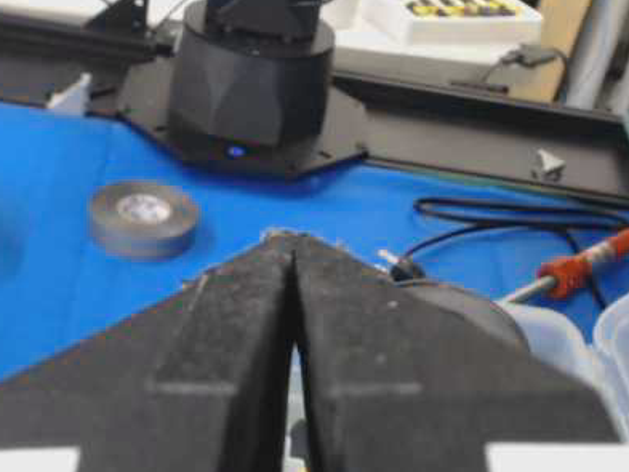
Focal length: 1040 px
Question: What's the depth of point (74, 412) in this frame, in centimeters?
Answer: 8.5

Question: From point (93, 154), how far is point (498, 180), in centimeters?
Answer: 32.0

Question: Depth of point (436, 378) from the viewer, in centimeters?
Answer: 9.2

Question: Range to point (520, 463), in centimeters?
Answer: 7.9

